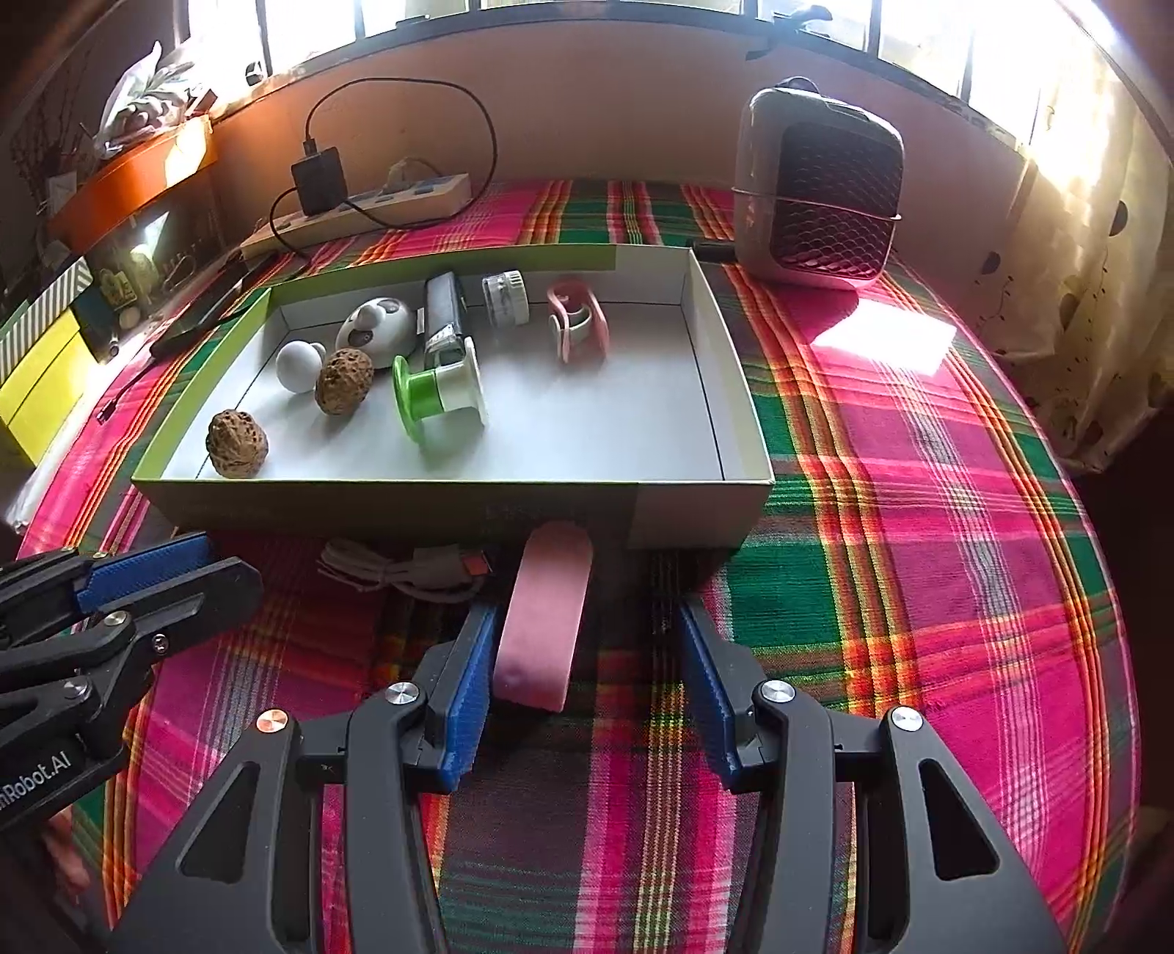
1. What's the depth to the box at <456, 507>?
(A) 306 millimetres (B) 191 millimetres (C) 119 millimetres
(C) 119 millimetres
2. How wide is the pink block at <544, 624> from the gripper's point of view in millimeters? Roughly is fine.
17 millimetres.
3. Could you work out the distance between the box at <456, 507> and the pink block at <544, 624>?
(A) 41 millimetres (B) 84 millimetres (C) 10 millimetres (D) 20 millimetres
(A) 41 millimetres
